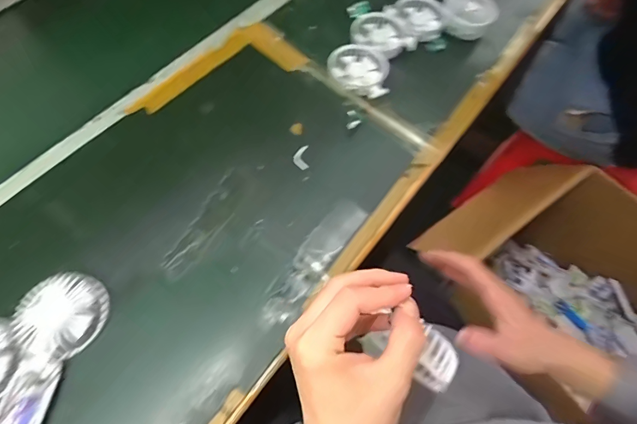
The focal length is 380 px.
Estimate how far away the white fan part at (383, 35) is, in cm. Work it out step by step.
Endpoints: (353, 21), (415, 49)
True span: about 11.6 cm
Span in pixels = sqrt((415 - 353)^2 + (49 - 21)^2) = 68 px
Depth = focal length * true span / span in pixels = 380 * 11.6 / 68 = 64.8 cm
